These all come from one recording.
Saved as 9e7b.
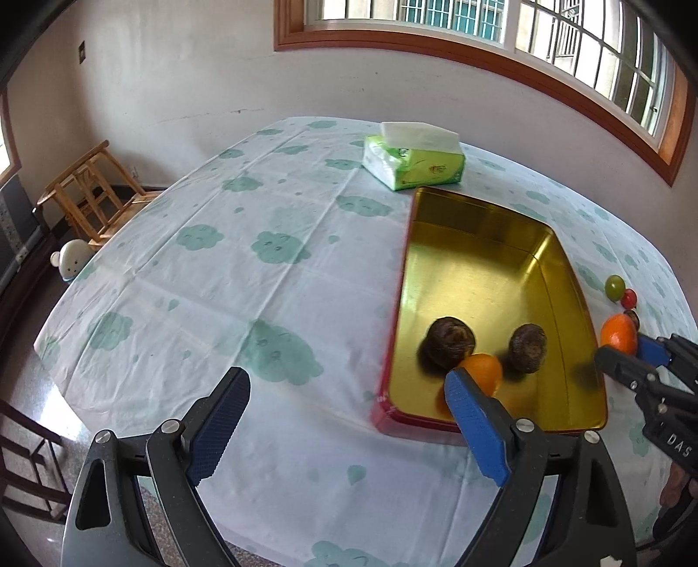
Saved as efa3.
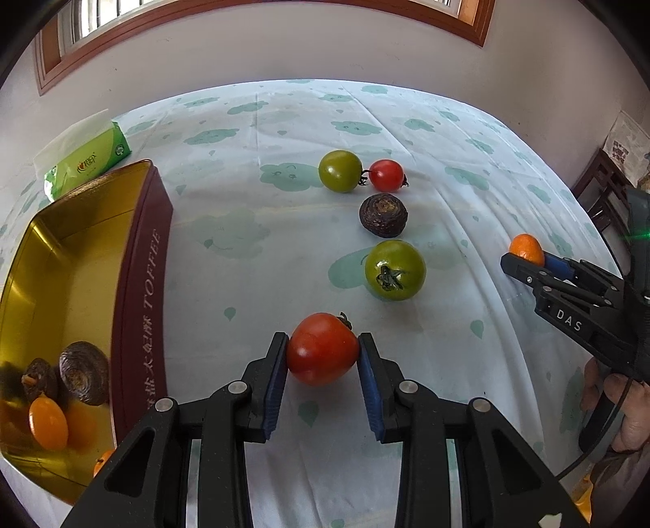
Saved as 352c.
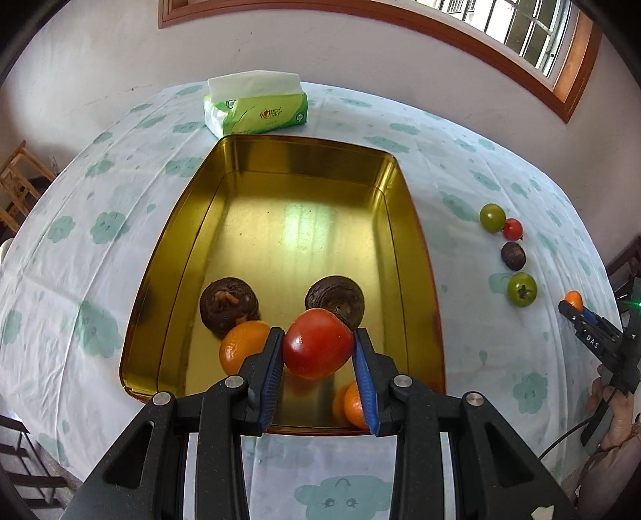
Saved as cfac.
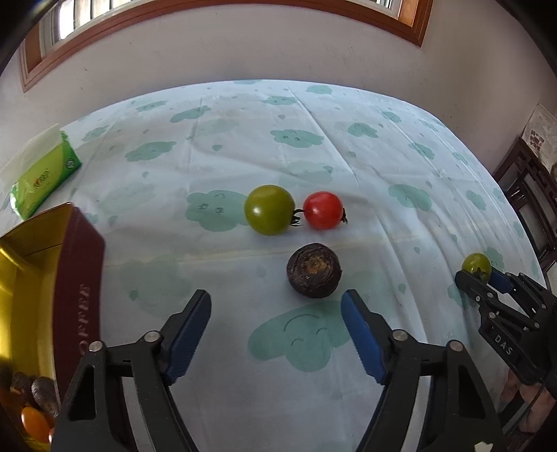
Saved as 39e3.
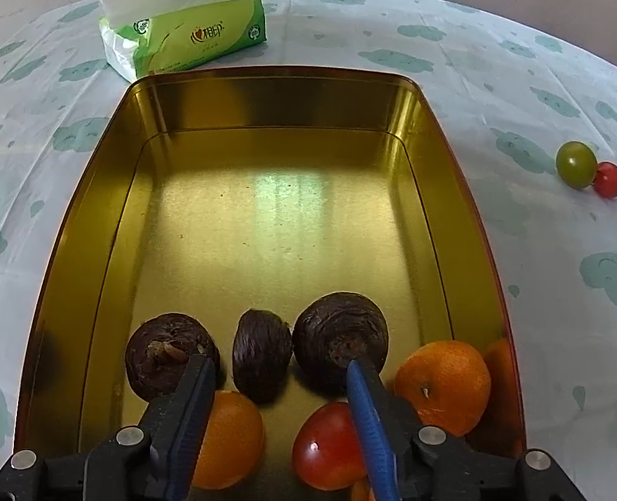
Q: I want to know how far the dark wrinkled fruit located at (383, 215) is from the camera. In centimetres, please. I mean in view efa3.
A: 17.1 cm
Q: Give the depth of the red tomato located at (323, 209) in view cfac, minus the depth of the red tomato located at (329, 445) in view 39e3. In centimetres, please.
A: 4.2 cm
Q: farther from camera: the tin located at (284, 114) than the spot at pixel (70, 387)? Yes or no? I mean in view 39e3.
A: yes
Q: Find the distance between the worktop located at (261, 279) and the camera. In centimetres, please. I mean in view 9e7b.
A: 23.7 cm
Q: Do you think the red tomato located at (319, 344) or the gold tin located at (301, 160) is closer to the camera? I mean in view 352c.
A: the red tomato
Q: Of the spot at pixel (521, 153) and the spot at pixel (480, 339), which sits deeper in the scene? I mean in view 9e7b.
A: the spot at pixel (521, 153)
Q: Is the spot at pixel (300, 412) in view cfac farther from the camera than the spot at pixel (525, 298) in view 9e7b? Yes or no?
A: no
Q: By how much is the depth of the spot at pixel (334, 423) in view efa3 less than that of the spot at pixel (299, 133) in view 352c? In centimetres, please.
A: 19.8 cm
